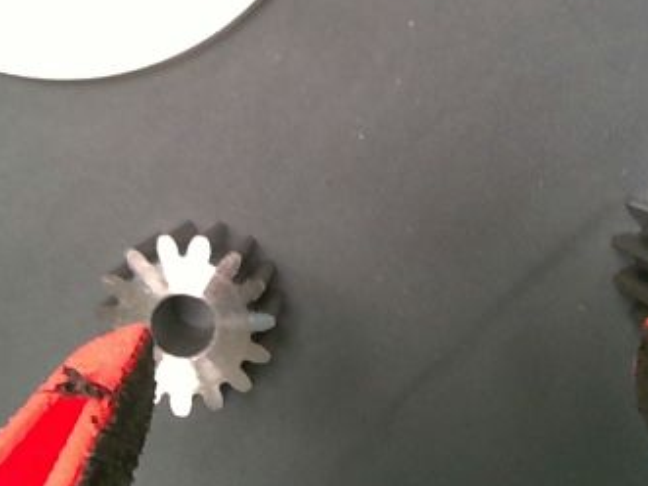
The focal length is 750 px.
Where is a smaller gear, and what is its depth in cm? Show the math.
Position in the image: (192, 294)
Edges: (159, 238), (247, 391)
Size in the image = sqrt((247 - 159)**2 + (391 - 238)**2) = 177 px
Physical size ~ 4.1 cm
Distance from the camera = focal length * physical size / size in the image = 750 * 4.1 / 177 = 17.4 cm
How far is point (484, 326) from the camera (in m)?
0.195
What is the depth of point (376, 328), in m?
0.195
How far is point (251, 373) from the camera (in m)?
0.196
